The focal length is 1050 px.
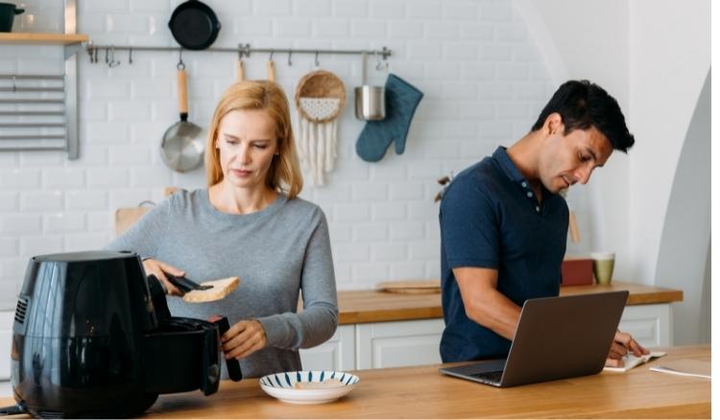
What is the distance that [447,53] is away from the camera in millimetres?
5043

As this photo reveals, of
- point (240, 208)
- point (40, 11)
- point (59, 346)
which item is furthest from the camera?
point (40, 11)

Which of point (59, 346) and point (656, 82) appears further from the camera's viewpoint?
point (656, 82)

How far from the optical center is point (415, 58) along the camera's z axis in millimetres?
4988

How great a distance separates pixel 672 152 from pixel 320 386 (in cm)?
307

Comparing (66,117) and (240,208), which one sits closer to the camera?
(240,208)

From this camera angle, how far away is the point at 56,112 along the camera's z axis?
4.43m

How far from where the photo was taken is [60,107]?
4.47 m

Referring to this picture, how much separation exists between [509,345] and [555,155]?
0.57 m

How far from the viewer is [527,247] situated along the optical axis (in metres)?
3.01

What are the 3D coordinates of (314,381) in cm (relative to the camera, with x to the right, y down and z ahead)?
(-11, 40, 243)

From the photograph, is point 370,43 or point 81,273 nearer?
point 81,273

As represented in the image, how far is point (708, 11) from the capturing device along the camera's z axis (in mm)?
4641

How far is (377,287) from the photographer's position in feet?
15.9

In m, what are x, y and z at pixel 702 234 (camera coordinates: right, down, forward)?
(1.66, 0.12, 5.11)

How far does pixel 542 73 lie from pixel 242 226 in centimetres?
285

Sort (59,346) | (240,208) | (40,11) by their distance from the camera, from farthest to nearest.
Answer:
(40,11)
(240,208)
(59,346)

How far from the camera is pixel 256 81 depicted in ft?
8.94

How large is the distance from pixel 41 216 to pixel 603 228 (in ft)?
8.77

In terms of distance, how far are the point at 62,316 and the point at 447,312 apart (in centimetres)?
132

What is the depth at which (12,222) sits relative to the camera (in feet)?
14.5

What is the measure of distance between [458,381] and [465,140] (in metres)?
2.58

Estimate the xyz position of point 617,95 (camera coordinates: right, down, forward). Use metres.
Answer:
(1.27, -0.57, 5.20)
